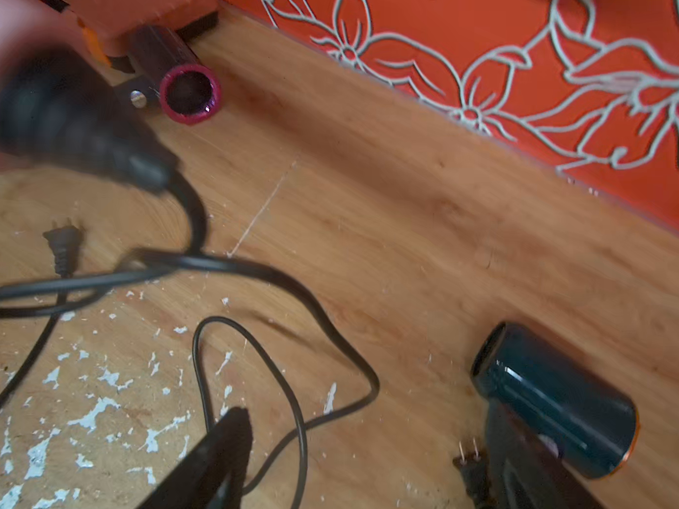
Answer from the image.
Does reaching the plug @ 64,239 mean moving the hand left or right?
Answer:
Left.
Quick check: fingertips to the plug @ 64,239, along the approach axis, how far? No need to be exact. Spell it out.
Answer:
Nine inches.
